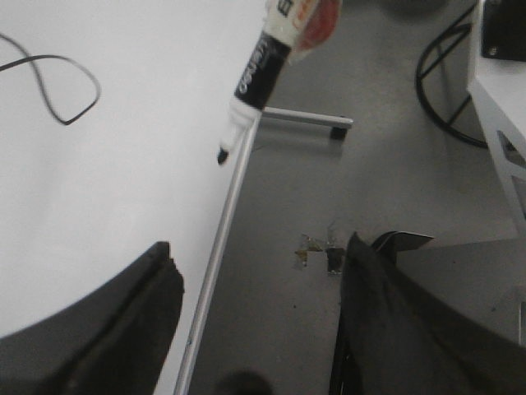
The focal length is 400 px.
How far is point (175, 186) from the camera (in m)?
0.411
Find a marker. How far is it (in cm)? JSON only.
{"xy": [289, 16], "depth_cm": 15.2}
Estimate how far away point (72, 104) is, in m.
0.333
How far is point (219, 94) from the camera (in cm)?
46.9
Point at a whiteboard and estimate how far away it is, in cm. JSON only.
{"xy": [121, 180], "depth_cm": 36.3}
